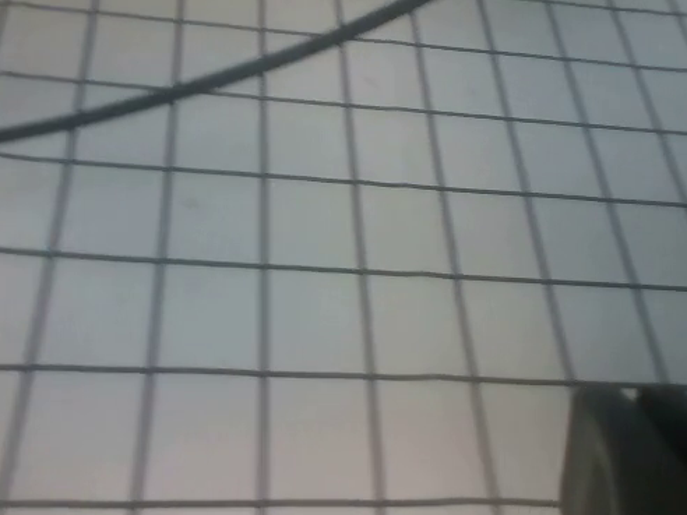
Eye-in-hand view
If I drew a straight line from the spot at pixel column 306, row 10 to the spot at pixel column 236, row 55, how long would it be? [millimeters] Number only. 57
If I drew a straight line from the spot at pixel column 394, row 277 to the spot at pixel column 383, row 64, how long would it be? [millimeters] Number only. 139
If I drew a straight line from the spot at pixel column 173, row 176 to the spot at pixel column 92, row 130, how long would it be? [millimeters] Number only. 43
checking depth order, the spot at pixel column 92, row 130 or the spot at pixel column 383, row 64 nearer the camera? spot at pixel column 92, row 130
